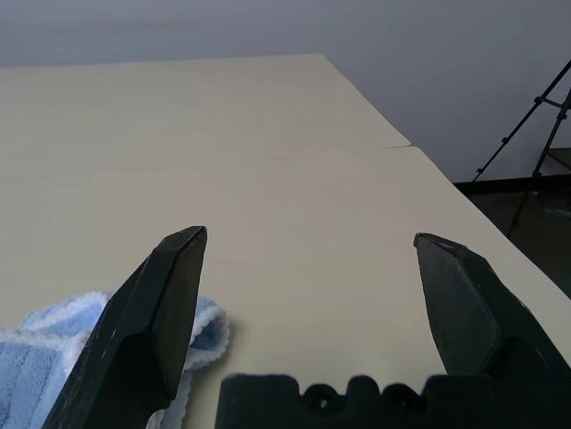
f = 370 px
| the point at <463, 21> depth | 108.4 cm |
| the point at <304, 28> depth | 100.6 cm |
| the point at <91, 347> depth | 6.8 cm |
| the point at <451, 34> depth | 110.2 cm |
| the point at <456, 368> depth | 9.3 cm |
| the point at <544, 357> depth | 7.0 cm |
